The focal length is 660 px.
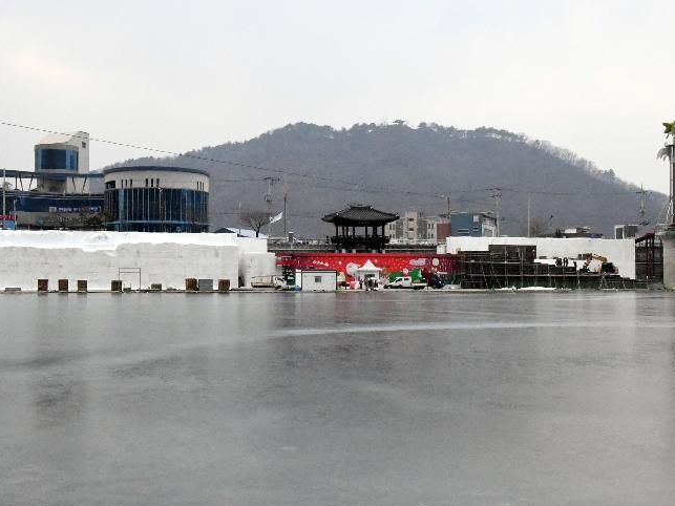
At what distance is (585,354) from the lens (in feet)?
47.4

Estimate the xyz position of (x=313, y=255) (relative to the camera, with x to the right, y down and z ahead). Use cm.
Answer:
(-201, 22, 5494)

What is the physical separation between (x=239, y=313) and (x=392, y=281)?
31.2 meters

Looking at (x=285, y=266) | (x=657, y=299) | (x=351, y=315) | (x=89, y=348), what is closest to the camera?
(x=89, y=348)

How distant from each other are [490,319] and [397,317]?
131 inches

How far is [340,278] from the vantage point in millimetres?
55053

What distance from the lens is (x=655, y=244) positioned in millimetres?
69234

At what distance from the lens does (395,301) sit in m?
36.8

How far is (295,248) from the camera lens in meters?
76.3

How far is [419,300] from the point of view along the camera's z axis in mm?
38386

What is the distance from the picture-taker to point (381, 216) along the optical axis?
61569 mm

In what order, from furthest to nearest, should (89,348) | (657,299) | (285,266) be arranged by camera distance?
(285,266) > (657,299) > (89,348)

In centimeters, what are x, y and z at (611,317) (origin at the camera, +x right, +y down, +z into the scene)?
(1033, 244, 2556)

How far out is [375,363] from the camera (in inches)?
506

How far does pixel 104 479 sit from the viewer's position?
18.9 feet

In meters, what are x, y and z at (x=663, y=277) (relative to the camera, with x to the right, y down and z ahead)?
(29.23, 2.21, 60.87)

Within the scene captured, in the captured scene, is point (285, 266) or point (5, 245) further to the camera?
point (285, 266)

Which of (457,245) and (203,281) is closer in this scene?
(203,281)

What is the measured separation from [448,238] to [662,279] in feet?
64.4

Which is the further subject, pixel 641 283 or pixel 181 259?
pixel 641 283

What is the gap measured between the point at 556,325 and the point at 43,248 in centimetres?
3737

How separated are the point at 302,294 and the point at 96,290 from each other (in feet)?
49.3

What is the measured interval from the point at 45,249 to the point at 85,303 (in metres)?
17.5
